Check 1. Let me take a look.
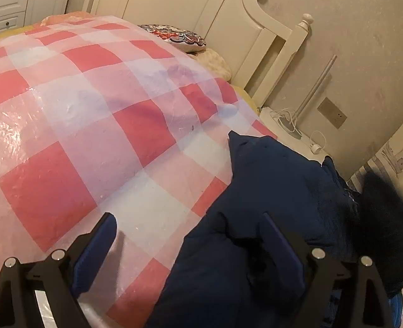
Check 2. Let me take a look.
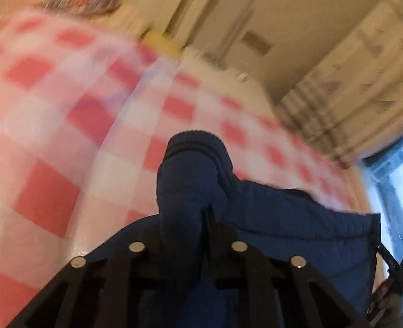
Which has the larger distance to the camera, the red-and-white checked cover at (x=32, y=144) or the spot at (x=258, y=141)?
spot at (x=258, y=141)
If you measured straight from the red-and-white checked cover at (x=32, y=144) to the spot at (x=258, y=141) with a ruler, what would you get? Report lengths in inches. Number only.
15
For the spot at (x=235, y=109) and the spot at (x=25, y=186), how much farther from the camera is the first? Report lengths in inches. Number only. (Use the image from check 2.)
12
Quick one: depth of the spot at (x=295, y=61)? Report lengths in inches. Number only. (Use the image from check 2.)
39
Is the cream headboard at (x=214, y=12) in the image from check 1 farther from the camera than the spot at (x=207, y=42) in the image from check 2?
no
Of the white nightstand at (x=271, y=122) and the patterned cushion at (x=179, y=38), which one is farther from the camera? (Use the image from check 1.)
white nightstand
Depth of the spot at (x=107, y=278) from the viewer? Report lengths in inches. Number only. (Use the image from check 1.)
4
